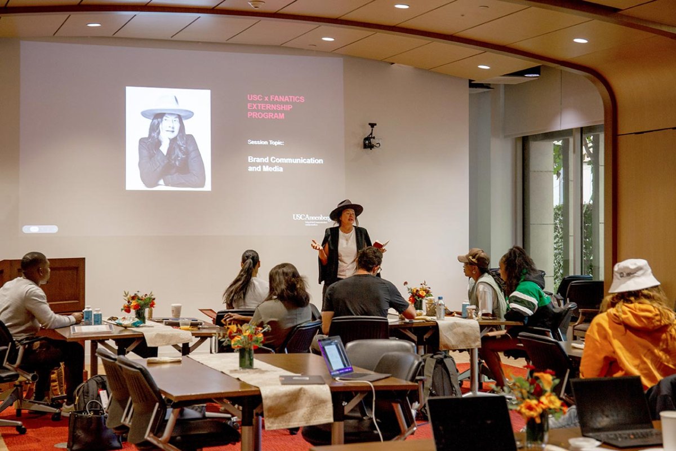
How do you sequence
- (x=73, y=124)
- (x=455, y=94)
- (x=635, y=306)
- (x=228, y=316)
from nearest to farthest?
(x=635, y=306), (x=228, y=316), (x=73, y=124), (x=455, y=94)

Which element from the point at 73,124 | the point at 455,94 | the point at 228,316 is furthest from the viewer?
the point at 455,94

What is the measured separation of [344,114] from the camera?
10047 millimetres

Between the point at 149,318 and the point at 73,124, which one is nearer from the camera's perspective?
the point at 149,318

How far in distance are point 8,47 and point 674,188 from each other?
687 centimetres

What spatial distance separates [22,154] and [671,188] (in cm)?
656

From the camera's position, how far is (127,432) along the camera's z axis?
4379mm

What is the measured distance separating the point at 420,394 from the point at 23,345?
3.08 metres

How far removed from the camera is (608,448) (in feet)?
8.70

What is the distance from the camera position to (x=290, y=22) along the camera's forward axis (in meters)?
7.97

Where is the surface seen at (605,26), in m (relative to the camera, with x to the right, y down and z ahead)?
(2.19, -1.63, 6.66)

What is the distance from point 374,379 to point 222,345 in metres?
2.93

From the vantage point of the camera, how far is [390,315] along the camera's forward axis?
732 centimetres

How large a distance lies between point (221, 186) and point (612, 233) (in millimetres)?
4343

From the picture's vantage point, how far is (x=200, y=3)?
7.58m

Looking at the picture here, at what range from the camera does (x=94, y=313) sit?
659 cm

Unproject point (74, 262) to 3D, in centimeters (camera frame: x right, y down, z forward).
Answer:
(-268, 37, 823)

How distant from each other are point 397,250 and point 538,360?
17.3 feet

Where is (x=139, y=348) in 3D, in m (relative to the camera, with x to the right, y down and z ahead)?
(-1.71, 1.06, 6.99)

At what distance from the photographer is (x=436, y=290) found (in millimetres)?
10617

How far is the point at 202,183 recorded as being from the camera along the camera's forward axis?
9359mm

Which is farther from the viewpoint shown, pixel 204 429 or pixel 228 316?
pixel 228 316

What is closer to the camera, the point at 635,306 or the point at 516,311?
the point at 635,306
